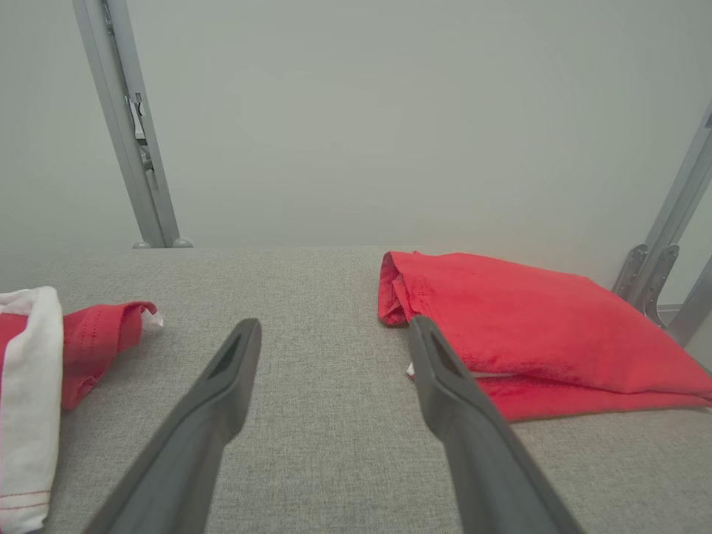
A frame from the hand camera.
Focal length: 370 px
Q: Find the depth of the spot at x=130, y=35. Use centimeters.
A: 56.5 centimeters
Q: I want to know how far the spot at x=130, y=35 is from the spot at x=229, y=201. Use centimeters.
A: 29.4 centimeters
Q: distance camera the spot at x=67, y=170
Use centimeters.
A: 62.8 centimeters
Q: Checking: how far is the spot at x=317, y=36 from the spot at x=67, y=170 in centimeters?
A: 49.5 centimeters
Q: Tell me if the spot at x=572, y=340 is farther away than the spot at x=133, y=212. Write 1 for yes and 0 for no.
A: 0
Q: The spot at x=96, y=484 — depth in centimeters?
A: 15.9 centimeters
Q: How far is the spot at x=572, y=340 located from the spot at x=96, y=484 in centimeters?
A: 28.5 centimeters
